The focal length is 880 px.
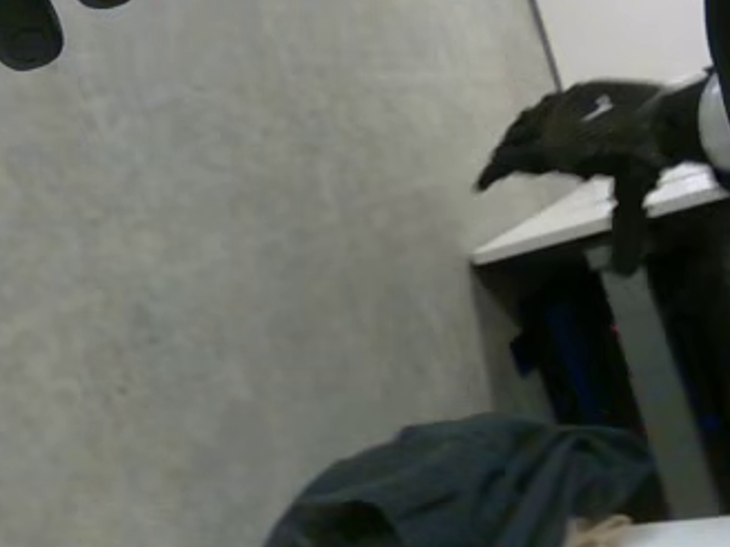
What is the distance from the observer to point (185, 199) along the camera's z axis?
105.7 centimetres

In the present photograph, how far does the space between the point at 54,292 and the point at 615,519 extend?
55.6 cm

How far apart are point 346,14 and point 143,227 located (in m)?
0.737

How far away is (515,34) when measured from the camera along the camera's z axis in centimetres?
243.8

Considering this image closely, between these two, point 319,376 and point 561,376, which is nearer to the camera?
point 319,376

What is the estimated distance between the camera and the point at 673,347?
1622mm

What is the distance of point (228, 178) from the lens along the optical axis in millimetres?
1137

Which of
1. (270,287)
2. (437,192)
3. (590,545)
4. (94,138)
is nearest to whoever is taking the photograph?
(590,545)

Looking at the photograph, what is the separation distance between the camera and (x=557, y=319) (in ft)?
6.209

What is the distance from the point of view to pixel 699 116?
0.525 meters

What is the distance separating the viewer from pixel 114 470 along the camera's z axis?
865 mm

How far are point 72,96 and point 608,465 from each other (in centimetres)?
66.5

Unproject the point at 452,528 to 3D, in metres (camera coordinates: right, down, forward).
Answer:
(0.054, 0.158, 0.543)

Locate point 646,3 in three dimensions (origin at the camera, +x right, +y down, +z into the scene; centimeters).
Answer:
(76.8, -73.9, 236.6)

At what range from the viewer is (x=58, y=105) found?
35.97 inches

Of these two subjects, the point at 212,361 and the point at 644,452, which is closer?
the point at 644,452

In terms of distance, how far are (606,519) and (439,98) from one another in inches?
51.95

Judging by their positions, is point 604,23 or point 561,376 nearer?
point 561,376

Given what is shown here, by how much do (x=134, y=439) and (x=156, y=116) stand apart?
1.278 ft

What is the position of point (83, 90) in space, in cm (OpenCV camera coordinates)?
(-30.8, -20.1, 95.1)

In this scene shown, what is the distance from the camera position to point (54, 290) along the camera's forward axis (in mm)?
854

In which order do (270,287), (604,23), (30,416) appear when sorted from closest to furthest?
(30,416) < (270,287) < (604,23)

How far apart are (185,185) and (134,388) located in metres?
0.272
